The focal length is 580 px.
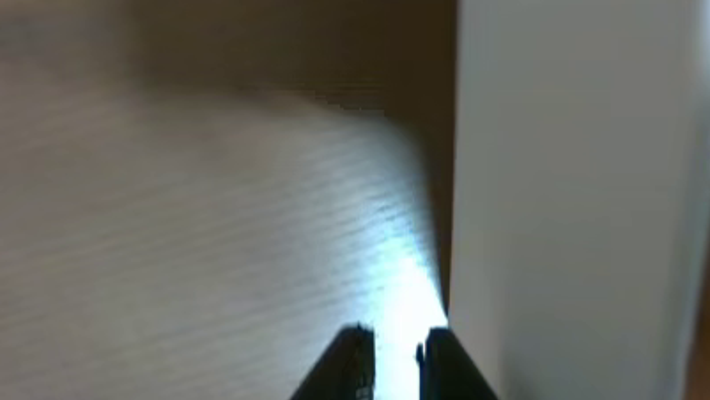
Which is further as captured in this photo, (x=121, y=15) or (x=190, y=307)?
(x=190, y=307)

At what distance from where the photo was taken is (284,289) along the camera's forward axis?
15.7cm

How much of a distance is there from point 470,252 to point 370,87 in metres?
0.047

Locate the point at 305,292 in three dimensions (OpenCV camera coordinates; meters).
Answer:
(-0.013, 0.025, 0.157)

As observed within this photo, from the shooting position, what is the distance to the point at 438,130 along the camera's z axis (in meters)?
0.143

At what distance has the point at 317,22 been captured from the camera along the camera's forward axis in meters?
0.134

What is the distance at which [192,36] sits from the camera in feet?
0.440

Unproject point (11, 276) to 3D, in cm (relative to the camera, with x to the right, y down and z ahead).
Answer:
(-8.8, 1.9, 15.4)

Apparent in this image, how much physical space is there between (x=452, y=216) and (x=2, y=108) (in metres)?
0.113

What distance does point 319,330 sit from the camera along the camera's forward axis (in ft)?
0.529

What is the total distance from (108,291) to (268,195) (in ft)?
0.163

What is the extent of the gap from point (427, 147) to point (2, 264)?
112 mm

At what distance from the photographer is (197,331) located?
160 mm

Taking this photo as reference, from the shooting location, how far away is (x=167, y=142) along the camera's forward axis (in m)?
0.143

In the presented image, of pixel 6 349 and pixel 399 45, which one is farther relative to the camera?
pixel 6 349

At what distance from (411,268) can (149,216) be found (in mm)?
69

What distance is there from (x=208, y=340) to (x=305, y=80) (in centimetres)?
7.6

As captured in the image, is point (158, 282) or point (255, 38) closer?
point (255, 38)

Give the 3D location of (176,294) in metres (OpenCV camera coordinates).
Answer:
(-0.047, 0.025, 0.156)

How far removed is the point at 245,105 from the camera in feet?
0.459

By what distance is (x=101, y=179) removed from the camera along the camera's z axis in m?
0.146
